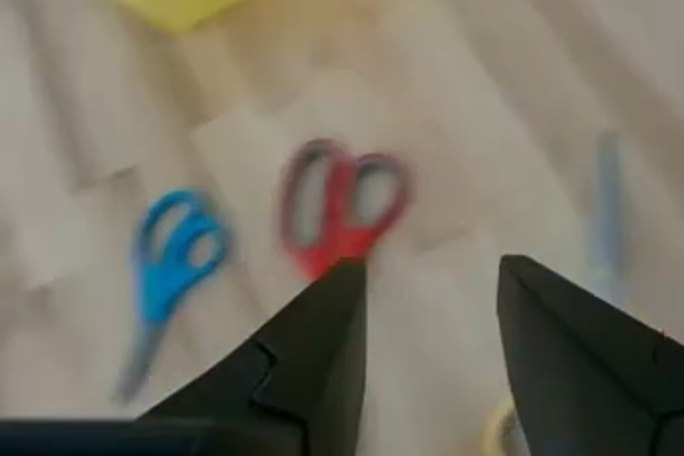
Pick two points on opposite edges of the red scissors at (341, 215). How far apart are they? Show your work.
Real span ≈ 6.7 cm
Opposite edges: (280, 200), (388, 227)
Span in pixels = sqrt((388 - 280)^2 + (227 - 200)^2) = 111 px
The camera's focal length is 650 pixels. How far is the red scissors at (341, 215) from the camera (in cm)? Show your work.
Distance from the camera = focal length * real span / span in pixels = 650 * 6.7 / 111 = 39.2 cm
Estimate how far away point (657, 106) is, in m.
0.35
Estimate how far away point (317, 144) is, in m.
0.38
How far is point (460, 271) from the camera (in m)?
0.35
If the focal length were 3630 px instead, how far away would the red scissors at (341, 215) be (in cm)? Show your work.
Distance from the camera = focal length * real span / span in pixels = 3630 * 6.7 / 111 = 219.1 cm
